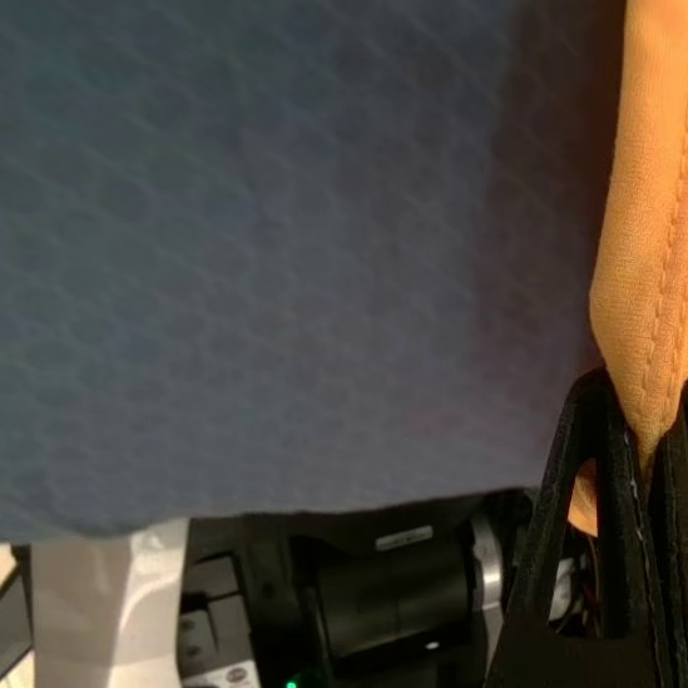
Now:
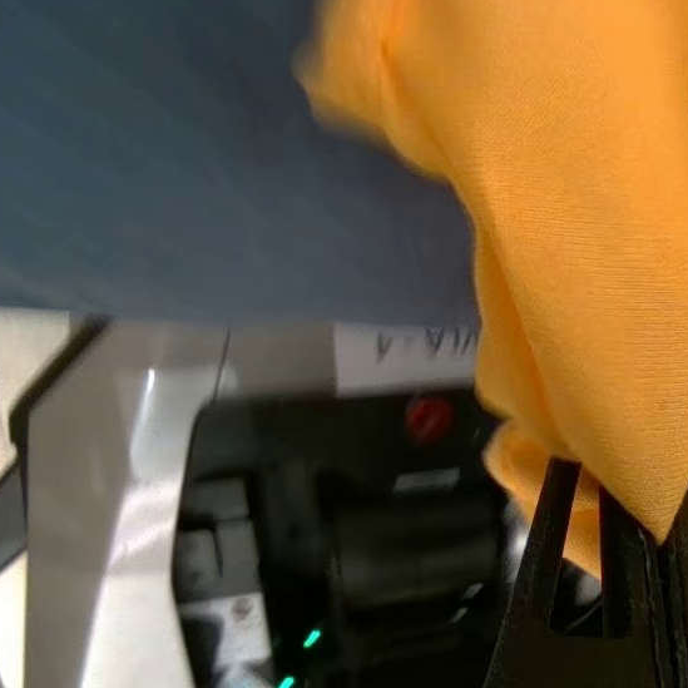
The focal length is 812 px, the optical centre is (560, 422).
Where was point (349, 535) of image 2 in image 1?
[330, 592]
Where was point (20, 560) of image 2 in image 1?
[26, 662]
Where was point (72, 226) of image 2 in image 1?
[273, 490]
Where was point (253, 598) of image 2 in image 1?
[247, 665]
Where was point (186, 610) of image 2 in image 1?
[186, 686]
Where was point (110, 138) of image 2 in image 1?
[313, 441]
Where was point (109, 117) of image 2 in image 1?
[316, 431]
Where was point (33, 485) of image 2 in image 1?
[37, 590]
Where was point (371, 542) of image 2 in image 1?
[352, 596]
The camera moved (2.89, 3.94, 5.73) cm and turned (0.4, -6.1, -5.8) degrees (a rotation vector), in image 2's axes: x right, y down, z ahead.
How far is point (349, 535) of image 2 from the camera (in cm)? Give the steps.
Match in image 1: (330, 592)
Lens distortion: small
Without the rotation = (330, 592) rotated by (-0.4, 6.1, 5.8) degrees = (405, 574)
Disparity in x = 405 - 349 = 56 px
Pixels from centre = 405 - 560 = -155 px
Depth = (focal length * move right - pixels from centre * move ahead) / disparity = (812 * 2.89 - (-155) * 5.73) / 56 = (2346.68 - (-888.15)) / 56 = 3234.83 / 56 = 57.8 cm
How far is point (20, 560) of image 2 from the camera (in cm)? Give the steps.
Match in image 1: (26, 662)
Lens distortion: small
Without the rotation = (26, 662) rotated by (-0.4, 6.1, 5.8) degrees = (121, 605)
Disparity in x = 121 - 20 = 101 px
Pixels from centre = 121 - 560 = -439 px
Depth = (focal length * move right - pixels from centre * move ahead) / disparity = (812 * 2.89 - (-439) * 5.73) / 101 = (2346.68 - (-2515.47)) / 101 = 4862.15 / 101 = 48.1 cm
